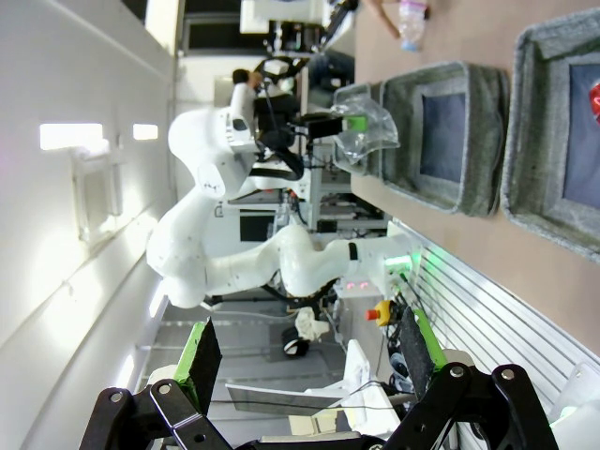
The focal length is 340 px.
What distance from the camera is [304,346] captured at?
12.730 ft

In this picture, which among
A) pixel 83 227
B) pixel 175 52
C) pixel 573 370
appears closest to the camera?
pixel 573 370

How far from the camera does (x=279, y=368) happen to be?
12.516ft

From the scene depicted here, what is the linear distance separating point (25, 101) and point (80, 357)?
1902 millimetres

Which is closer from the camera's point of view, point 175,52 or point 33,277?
point 33,277

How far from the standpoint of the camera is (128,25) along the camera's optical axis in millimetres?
3405

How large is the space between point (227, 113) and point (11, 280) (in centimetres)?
186.7

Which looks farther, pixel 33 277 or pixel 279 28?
pixel 279 28

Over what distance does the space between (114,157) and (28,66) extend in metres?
1.680

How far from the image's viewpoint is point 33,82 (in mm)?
1670

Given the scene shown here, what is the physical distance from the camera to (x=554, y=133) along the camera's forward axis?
1.022 feet

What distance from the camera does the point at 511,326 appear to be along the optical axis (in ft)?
1.836

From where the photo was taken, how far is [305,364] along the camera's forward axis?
3885 millimetres

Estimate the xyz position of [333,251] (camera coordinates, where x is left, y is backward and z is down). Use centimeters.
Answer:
(-9.9, -98.0, 5.3)

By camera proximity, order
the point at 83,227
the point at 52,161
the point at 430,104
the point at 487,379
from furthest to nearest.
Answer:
the point at 83,227
the point at 52,161
the point at 430,104
the point at 487,379

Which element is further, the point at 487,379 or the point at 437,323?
the point at 437,323

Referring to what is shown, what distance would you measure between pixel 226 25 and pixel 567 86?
21.181ft

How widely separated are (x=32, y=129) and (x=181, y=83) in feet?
14.163

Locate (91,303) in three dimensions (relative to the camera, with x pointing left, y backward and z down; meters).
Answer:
(1.728, -2.455, 0.584)

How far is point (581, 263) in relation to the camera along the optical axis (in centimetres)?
28.9

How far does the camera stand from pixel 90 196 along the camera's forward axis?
2.641 m

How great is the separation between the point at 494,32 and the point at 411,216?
0.429 meters

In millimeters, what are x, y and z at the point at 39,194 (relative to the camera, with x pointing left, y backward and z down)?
(1761, -1848, -263)
